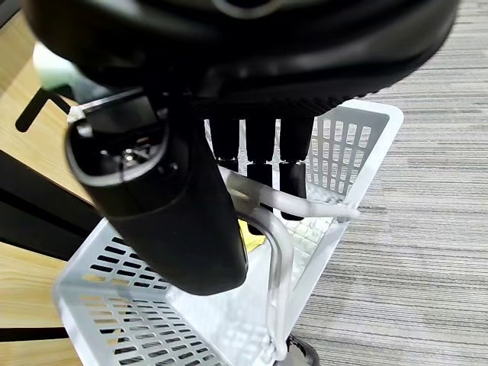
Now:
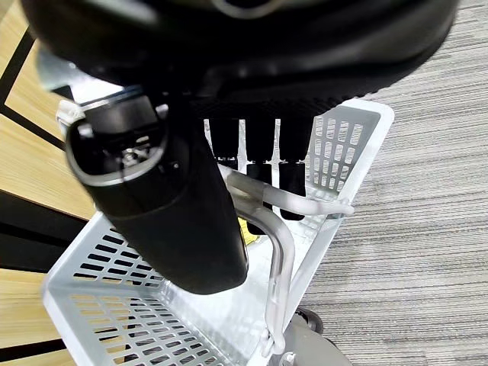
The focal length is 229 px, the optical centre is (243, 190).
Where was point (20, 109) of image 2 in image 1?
hidden
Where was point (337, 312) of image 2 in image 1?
[336, 350]
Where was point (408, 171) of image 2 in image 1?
[427, 217]
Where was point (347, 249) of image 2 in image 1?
[354, 286]
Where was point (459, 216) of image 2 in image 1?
[473, 273]
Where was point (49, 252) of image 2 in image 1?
[63, 237]
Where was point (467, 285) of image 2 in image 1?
[473, 346]
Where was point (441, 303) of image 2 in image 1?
[444, 359]
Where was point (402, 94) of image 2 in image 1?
[430, 140]
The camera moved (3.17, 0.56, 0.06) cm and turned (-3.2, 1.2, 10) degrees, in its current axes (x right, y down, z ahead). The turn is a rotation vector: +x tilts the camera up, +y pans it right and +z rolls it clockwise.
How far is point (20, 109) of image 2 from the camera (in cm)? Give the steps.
Same point in image 1: hidden, so can't triangulate
Depth by eye ≈ 35.9 cm
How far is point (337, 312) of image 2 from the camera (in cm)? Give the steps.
Same point in image 1: (336, 350)
Lens distortion: small
Without the rotation = (336, 350) rotated by (3.2, -1.2, -10) degrees = (351, 313)
Shift in x = 351 - 337 = 14 px
Pixels from centre = 351 - 243 = 108 px
Depth = (focal length * move right - pixels from centre * move ahead) / shift = (229 * 3.17 - 108 * 0.06) / 14 = (725.93 - 6.48) / 14 = 719.45 / 14 = 51.4 cm
